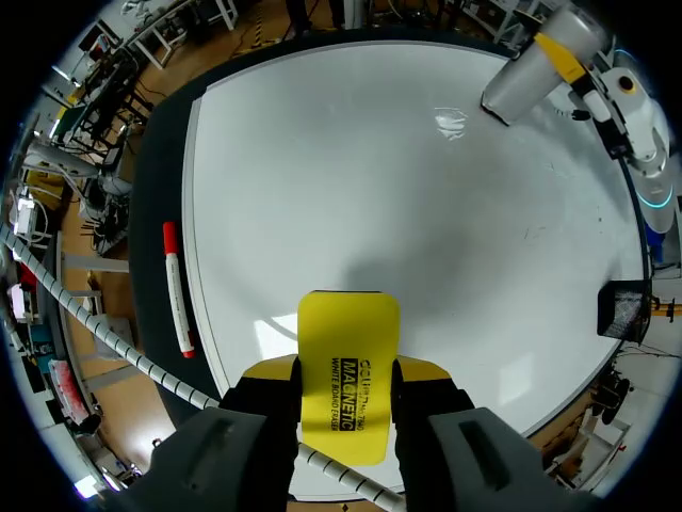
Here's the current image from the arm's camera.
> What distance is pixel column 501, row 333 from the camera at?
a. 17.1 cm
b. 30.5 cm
a.
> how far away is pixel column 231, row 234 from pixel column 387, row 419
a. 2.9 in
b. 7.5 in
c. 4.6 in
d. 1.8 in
b.
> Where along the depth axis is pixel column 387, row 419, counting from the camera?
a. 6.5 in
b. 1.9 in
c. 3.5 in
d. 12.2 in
c.
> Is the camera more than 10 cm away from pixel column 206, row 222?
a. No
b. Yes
b.
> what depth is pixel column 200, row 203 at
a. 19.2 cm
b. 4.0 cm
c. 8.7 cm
a.
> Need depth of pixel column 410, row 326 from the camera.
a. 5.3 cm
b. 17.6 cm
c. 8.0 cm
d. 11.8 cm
b.
